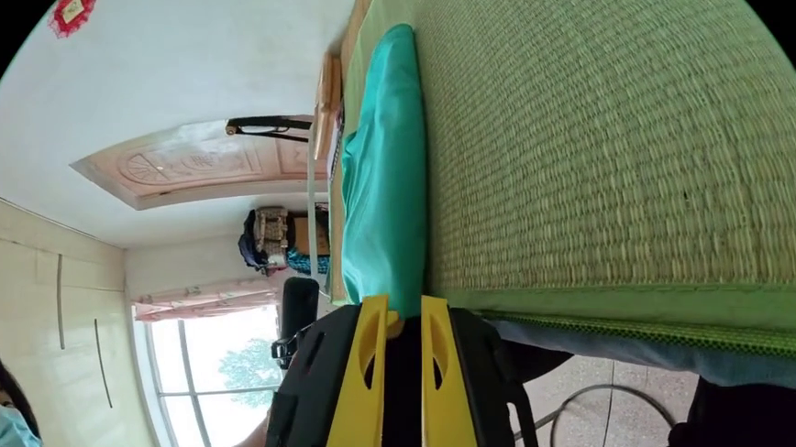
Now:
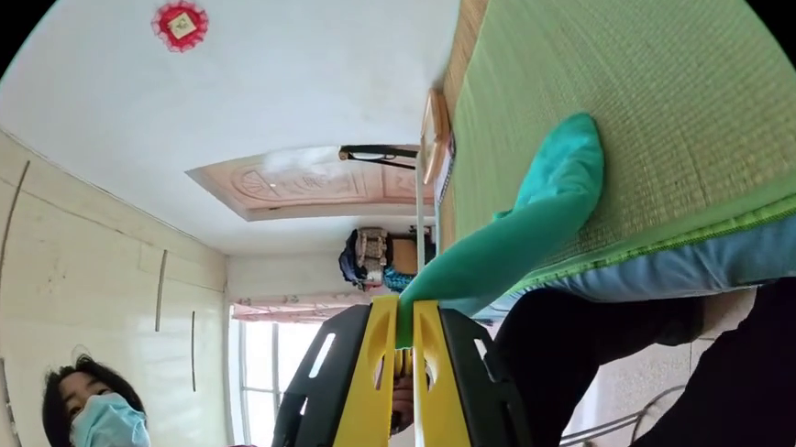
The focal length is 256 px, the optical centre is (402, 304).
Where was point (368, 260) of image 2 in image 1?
[268, 243]
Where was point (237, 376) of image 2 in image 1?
[151, 382]
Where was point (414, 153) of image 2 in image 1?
[308, 124]
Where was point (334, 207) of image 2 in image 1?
[227, 187]
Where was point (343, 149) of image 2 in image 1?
[230, 123]
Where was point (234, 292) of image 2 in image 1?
[134, 290]
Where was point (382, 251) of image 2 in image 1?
[283, 232]
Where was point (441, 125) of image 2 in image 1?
[330, 93]
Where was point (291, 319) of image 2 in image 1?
[195, 313]
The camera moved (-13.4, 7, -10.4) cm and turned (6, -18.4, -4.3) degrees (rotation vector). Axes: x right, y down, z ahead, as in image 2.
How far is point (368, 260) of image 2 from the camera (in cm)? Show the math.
Same point in image 1: (268, 243)
Lens distortion: too large to triangulate
Depth by eye ≈ 314.6 cm
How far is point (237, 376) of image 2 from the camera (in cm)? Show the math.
Same point in image 1: (151, 382)
Lens distortion: too large to triangulate
Depth by eye ≈ 415.6 cm
